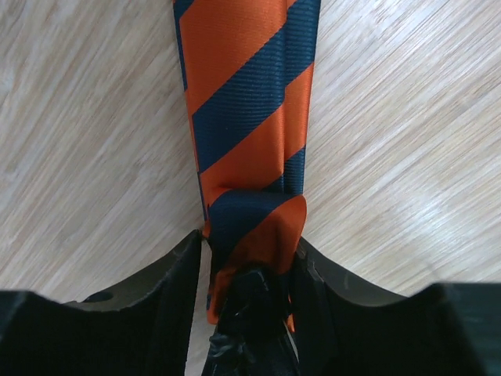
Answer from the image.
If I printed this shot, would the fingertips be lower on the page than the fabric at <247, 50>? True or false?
true
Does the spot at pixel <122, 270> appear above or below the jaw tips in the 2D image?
below
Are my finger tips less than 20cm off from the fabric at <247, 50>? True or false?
true
